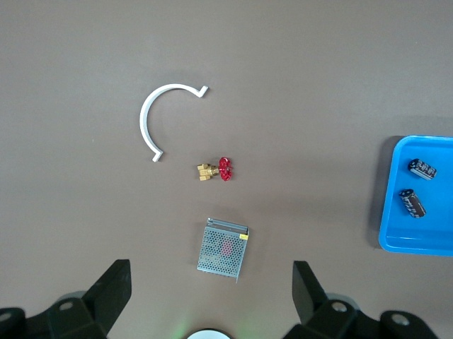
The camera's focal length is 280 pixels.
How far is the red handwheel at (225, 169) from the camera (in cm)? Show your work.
Real size ≈ 5.0 cm
Edges: (225, 157), (225, 181)
Size in the image = 181 − 157 = 24 px
Distance from the camera = focal length × real size ÷ size in the image = 280 × 5.0 ÷ 24 = 58.3 cm
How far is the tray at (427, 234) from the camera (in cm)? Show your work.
Real size ≈ 26.5 cm
Edges: (415, 254), (419, 136)
Size in the image = √((419 − 415)² + (254 − 136)²) = 118 px
Distance from the camera = focal length × real size ÷ size in the image = 280 × 26.5 ÷ 118 = 62.9 cm
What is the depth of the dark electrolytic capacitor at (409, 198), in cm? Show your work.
Real size ≈ 7.0 cm
Edges: (404, 189), (420, 217)
Size in the image = √((420 − 404)² + (217 − 189)²) = 32 px
Distance from the camera = focal length × real size ÷ size in the image = 280 × 7.0 ÷ 32 = 61.2 cm
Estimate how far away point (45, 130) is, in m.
0.624
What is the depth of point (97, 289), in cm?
11.7
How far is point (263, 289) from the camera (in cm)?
67.8
